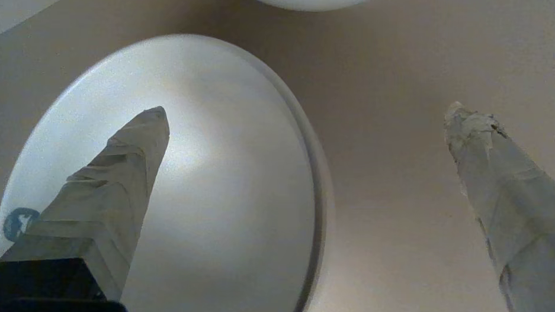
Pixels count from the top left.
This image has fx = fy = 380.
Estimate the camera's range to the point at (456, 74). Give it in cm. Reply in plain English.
Estimated at 14.7 centimeters.
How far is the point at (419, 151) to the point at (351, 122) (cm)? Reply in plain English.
I get 3.0 centimeters.
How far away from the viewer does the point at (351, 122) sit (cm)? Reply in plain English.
15.8 centimeters or so.
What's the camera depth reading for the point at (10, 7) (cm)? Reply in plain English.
25.1 centimeters.
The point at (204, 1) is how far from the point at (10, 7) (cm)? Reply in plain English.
I get 14.7 centimeters.
